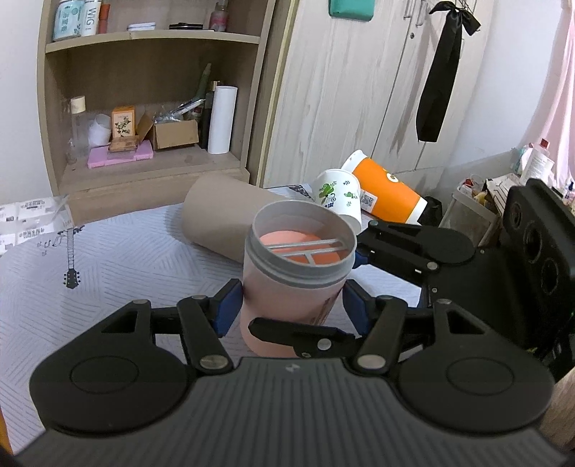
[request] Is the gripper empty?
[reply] No, it isn't.
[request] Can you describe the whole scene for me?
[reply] A black gripper holds a peach-pink cup-like object with a grey rim above a table with a pale striped cover. Behind it lie a tan cylinder, a white cup with a leaf print and an orange object with a white band. In the background are wooden shelves holding assorted items and white doors with a black strip of cloth hanging on them.
[request] I'd like to know the distance between the tan cylinder @ [223, 212] and the point @ [359, 90]. [cm]
[reply] Around 58.2cm.
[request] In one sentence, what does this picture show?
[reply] A black gripper is holding a pink and grey cup-like object over a table, with shelves and white doors in the background.
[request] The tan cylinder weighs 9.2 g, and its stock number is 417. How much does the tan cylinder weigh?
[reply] 9.2 g
[request] Let me know the depth of the spot at pixel [263, 302]. [cm]
[reply] Around 13.3cm.
